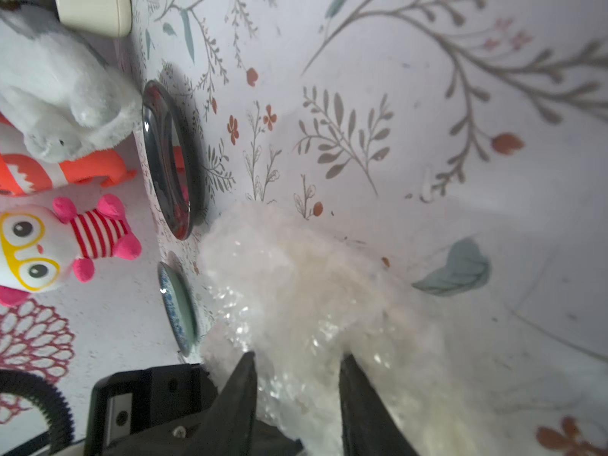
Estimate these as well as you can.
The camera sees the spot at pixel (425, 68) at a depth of 7.7cm.
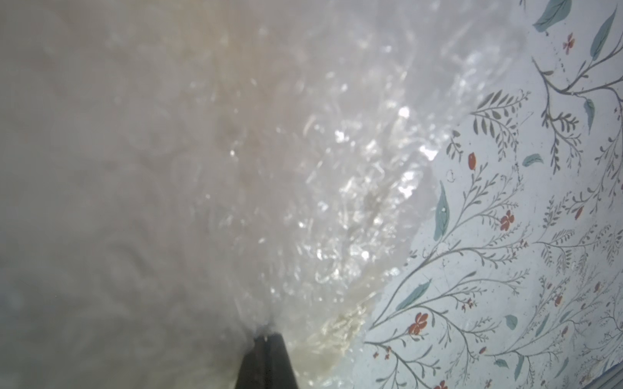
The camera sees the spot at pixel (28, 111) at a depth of 5.4cm.
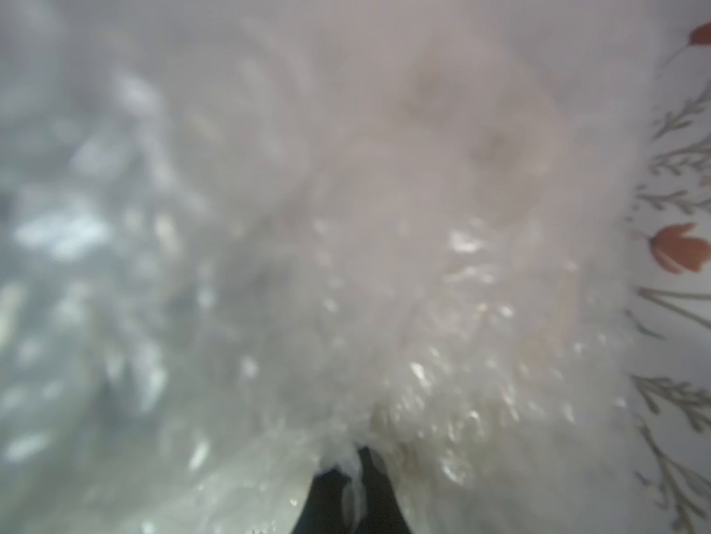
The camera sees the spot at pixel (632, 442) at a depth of 7.3cm.
